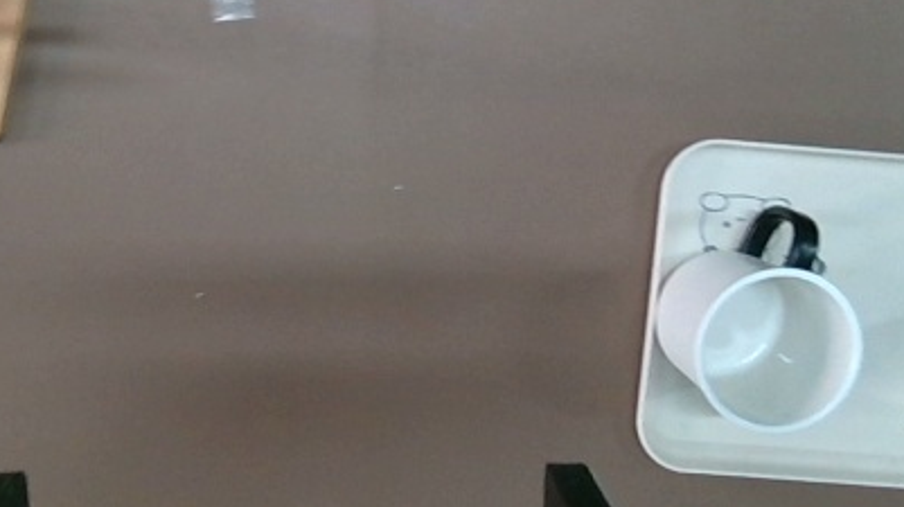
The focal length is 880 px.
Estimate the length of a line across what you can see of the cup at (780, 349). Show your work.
Real size ≈ 11.1 cm
Opposite edges: (715, 250), (824, 415)
Size in the image = √((824 - 715)² + (415 - 250)²) = 198 px
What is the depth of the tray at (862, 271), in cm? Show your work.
Real size ≈ 22.0 cm
Opposite edges: (846, 484), (871, 153)
Size in the image = √((871 - 846)² + (484 - 153)²) = 332 px
Distance = focal length · real size / size in the image = 880 · 22.0 / 332 = 58.3 cm
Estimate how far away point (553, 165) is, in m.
0.565
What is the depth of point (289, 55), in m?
0.559
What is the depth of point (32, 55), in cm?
55.7
